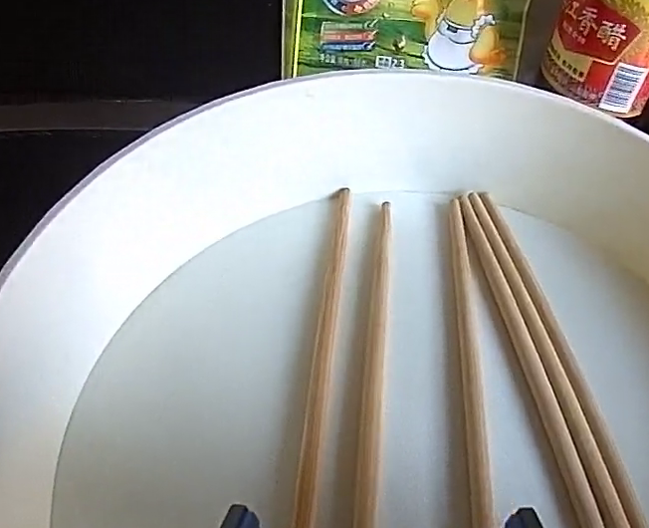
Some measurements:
### the depth at the wide white plate located at column 6, row 397 (cm)? No need to be exact. Return JSON.
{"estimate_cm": 16}

### Measure how far the point at column 451, row 59 and the wide white plate located at column 6, row 397 are from each other. I need it in cm. No need to be exact. Return JSON.
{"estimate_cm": 27}

### Could you estimate how far the point at column 451, row 59 is from the camera (cm)? No need to be exact. Return JSON.
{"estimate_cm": 32}

### Can you tell me whether the point at column 243, row 397 or the point at column 84, row 112 is closer to the camera? Return JSON.
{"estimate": "point at column 243, row 397"}

### Estimate the camera's range to the point at column 215, row 211. I need it in cm. No need to be exact. Return JSON.
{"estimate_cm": 23}

